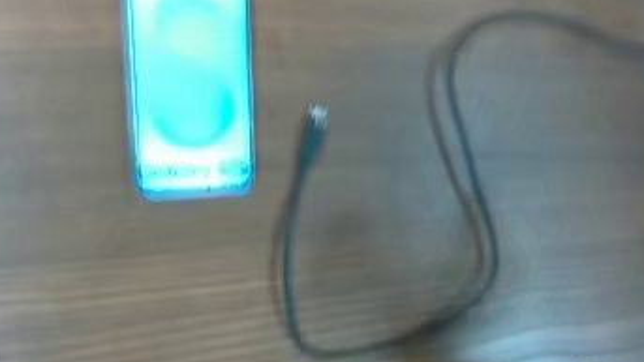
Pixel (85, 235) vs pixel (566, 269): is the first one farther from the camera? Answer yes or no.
no
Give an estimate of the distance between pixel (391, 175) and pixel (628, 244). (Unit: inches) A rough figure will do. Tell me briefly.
About 9 in.
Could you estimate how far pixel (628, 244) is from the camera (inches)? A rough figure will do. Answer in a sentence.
I'd say 20 in.
